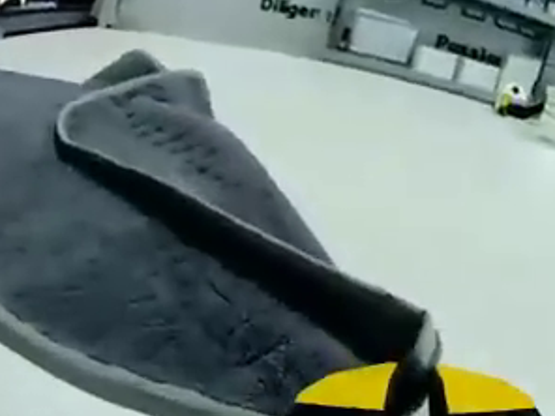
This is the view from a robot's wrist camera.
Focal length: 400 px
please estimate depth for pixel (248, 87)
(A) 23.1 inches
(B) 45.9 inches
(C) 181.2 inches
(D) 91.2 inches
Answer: A
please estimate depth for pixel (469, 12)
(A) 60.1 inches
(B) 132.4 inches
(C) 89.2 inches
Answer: C
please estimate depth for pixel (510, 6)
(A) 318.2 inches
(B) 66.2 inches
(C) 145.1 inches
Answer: B
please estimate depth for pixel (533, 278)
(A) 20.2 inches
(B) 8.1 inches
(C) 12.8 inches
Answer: B
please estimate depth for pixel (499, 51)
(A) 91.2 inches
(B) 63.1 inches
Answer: A
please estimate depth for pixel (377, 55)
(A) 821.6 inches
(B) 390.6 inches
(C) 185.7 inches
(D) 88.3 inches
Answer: D
